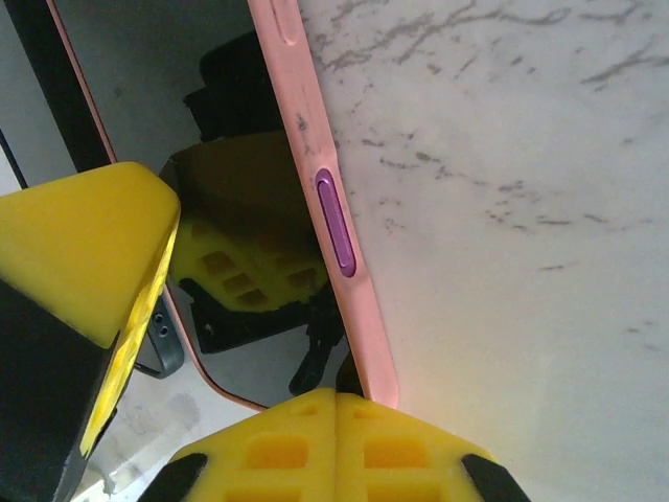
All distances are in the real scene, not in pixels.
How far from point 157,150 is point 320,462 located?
3.21 inches

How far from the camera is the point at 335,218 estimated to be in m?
0.079

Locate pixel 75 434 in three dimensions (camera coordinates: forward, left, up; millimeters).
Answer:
(72, 46, -32)

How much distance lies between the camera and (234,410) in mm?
152

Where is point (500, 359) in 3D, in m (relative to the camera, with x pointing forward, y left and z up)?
(0.074, -0.030, -0.019)

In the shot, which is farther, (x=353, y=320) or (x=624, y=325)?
(x=353, y=320)

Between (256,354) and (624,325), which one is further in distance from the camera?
(256,354)

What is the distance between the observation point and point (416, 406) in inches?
3.60

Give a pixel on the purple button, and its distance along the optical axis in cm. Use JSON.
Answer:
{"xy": [337, 225], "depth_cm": 7.9}

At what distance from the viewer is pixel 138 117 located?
102mm

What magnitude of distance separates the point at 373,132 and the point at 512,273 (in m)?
0.034

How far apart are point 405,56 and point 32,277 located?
2.83 inches

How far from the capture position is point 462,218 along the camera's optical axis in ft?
0.226

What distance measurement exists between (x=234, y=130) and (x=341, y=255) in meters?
0.034

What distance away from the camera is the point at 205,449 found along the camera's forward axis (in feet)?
0.216

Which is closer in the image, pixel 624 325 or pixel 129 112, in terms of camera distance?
pixel 624 325

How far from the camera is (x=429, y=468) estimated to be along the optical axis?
0.061m

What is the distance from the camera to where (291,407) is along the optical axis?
3.19 inches
